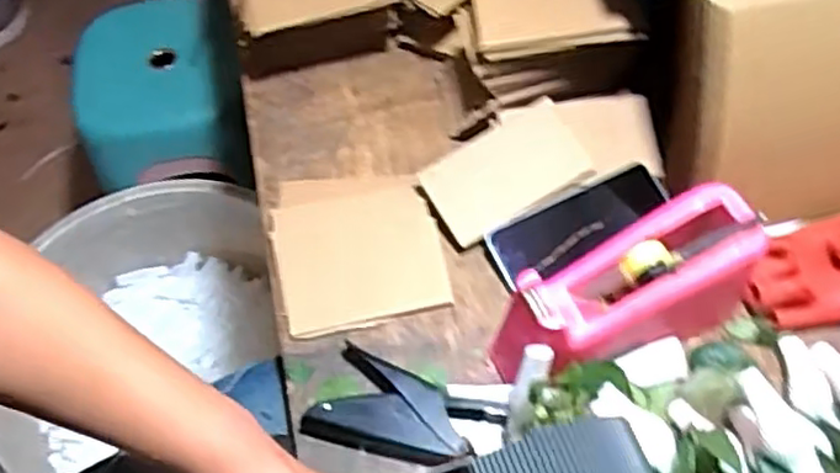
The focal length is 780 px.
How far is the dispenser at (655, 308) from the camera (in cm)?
59.1
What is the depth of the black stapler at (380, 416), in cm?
59.7
